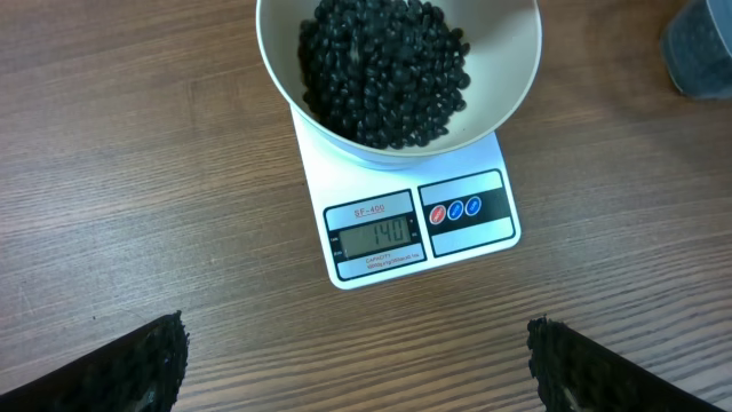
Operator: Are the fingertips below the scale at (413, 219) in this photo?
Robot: yes
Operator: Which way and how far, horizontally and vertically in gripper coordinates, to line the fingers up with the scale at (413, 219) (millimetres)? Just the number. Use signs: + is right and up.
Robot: (34, -59)
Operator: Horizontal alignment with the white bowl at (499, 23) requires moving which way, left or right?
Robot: right
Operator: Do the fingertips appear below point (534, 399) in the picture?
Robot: no
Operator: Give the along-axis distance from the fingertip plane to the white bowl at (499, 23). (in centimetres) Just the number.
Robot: 21.1
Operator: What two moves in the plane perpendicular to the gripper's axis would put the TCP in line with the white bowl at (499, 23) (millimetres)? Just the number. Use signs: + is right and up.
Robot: (90, 74)
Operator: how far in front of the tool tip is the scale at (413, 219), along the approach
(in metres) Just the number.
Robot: 0.177
